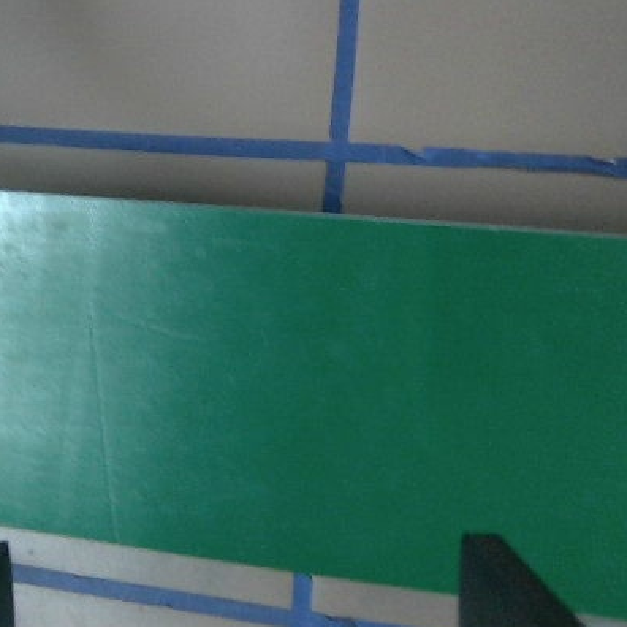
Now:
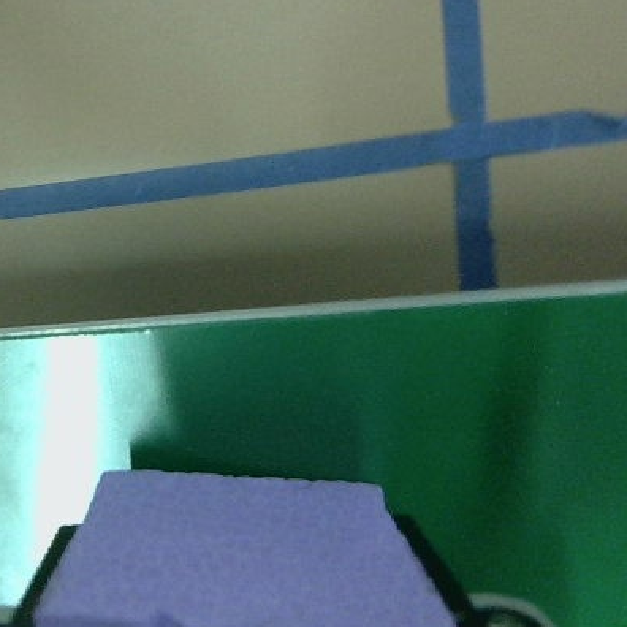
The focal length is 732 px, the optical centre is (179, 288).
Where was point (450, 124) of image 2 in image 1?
[329, 140]
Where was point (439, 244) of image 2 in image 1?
[311, 205]
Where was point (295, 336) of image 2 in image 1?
[220, 217]
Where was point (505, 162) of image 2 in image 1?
[354, 165]
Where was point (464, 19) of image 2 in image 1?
[346, 83]
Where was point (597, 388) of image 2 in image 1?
[351, 260]
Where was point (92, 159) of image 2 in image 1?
[123, 120]
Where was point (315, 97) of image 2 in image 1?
[258, 110]
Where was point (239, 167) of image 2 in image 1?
[208, 141]
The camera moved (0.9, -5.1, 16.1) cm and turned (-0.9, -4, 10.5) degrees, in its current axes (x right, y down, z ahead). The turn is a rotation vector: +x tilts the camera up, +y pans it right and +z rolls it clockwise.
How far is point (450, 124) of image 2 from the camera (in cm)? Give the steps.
In image 1: (329, 140)
Lens distortion: small
With the camera's turn undone = (329, 140) rotated by (0.9, 4, -10.5) degrees = (352, 96)
Shift in x = 352 − 450 = -98 px
Pixels from centre = 352 − 179 = 173 px
Depth = (focal length × move right − pixels from centre × move ahead) / shift = (732 × 0.9 − 173 × 16.1) / (-98) = (658.8 − 2785.3) / (-98) = -2126.5 / (-98) = 21.7 cm
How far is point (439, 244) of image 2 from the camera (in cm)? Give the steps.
In image 1: (311, 205)
Lens distortion: small
With the camera's turn undone = (311, 205) rotated by (0.9, 4, -10.5) degrees = (346, 164)
Shift in x = 346 − 439 = -93 px
Pixels from centre = 346 − 179 = 167 px
Depth = (focal length × move right − pixels from centre × move ahead) / shift = (732 × 0.9 − 167 × 16.1) / (-93) = (658.8 − 2688.7) / (-93) = -2029.9 / (-93) = 21.8 cm
